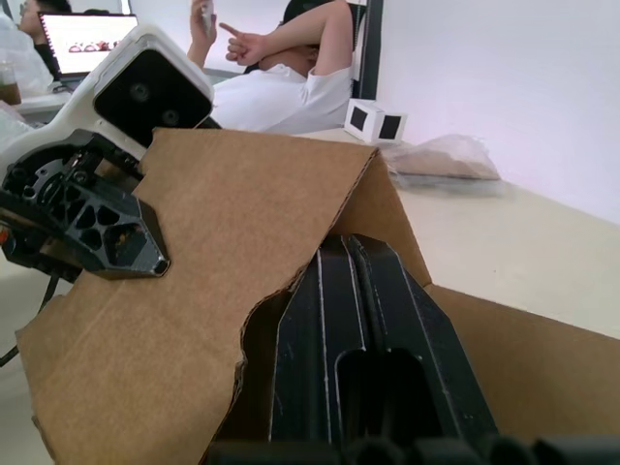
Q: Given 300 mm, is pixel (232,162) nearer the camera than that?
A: yep
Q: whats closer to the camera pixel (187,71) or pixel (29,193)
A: It's pixel (29,193).
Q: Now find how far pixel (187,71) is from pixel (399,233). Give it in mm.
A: Just about 124 mm.
